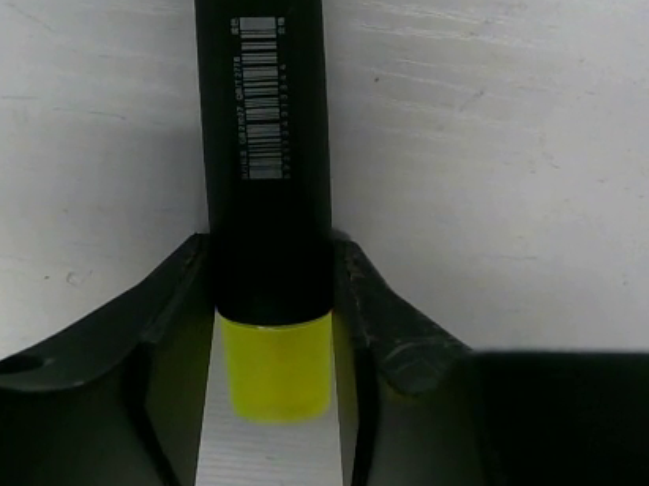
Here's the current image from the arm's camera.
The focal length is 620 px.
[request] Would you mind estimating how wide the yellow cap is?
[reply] 2.4 cm.
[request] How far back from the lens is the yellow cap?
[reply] 13.8 cm.
